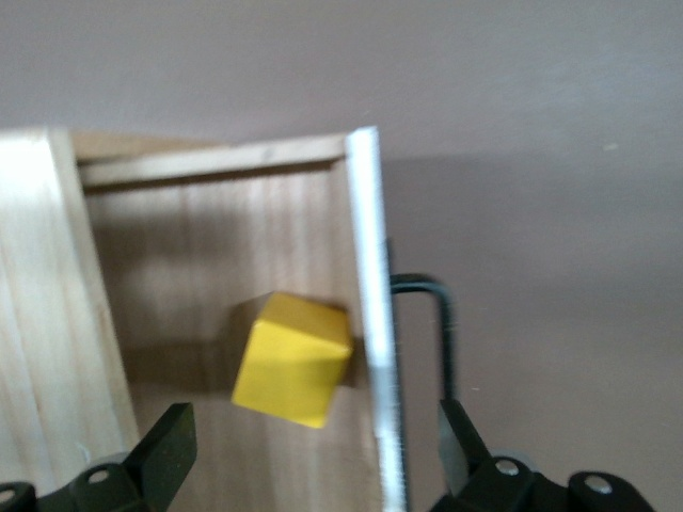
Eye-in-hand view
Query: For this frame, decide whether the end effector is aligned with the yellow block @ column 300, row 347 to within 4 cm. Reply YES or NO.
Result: YES
